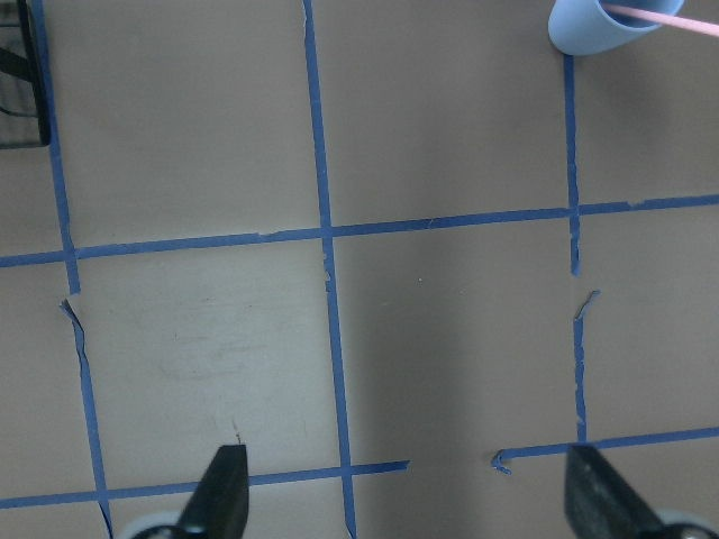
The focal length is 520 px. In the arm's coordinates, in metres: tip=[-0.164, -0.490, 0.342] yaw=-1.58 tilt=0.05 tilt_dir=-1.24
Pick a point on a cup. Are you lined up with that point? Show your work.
Cup: at (595, 28)
Going straight down, the gripper lands at: (360, 298)
Offset right in the picture ≈ 0.185 m
Offset up in the picture ≈ 0.225 m
Picture right, in the arm's axes = (cos(yaw), sin(yaw)) = (cos(-1.58), sin(-1.58)) = (-0.009, -1.000)
Picture up, in the arm's axes = (-sin(yaw), cos(yaw)) = (1.000, -0.009)
Move = offset right × picture right + offset up × picture up = 0.185 × (-0.009, -1.000) + 0.225 × (1.000, -0.009) = (0.223, -0.187) m
New position = tip + move = (-0.164, -0.490) + (0.223, -0.187) = (0.059, -0.677) m
Distance to move = √(0.223² + (-0.187)²) = 0.291 m
Lined up (within 0.02 m)? 0.291 ≥ 0.02, so no
